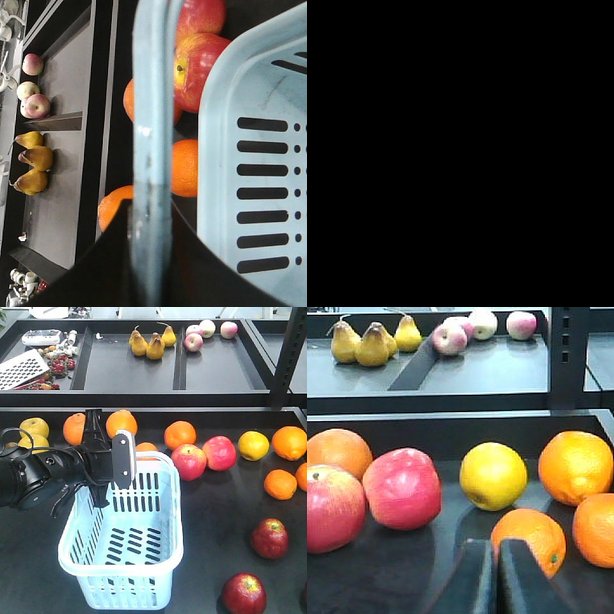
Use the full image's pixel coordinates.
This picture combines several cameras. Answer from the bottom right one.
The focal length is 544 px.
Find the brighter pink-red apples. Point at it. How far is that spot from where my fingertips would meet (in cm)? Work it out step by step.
Where the fingertips would meet: at (498, 579), depth ≈ 12.0 cm
Brighter pink-red apples: at (319, 508), depth ≈ 56.2 cm
Forward = object depth - fingertip depth = 56.2 - 12.0 = 44.2 cm
Right of the fingertips ≈ -18.3 cm
Down from the fingertips ≈ 3.6 cm
Total distance = √(forward² + right² + down²) = √(44.2² + (-18.3)² + 3.6²) = 48.0 cm
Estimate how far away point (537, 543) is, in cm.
51.2
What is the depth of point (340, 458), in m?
0.67
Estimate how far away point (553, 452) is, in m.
0.67
